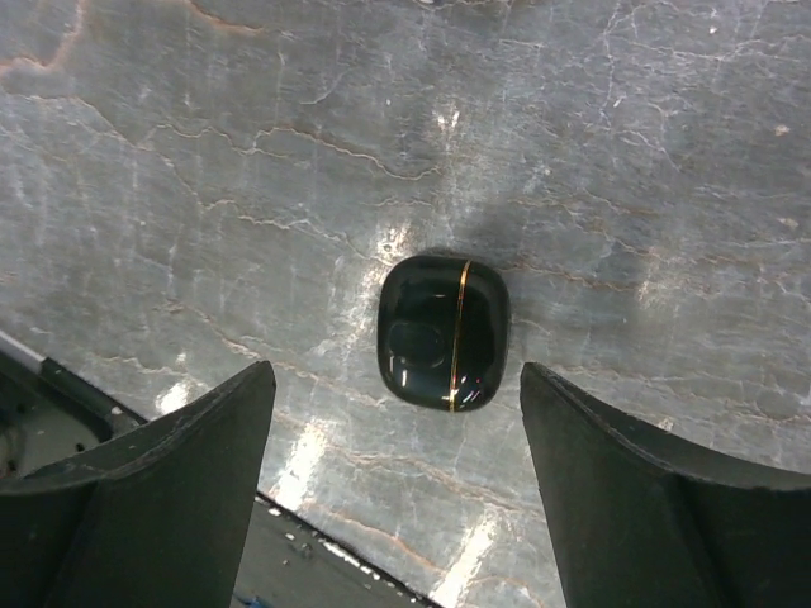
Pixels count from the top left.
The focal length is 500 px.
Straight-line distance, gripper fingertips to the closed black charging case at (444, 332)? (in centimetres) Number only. 2.1
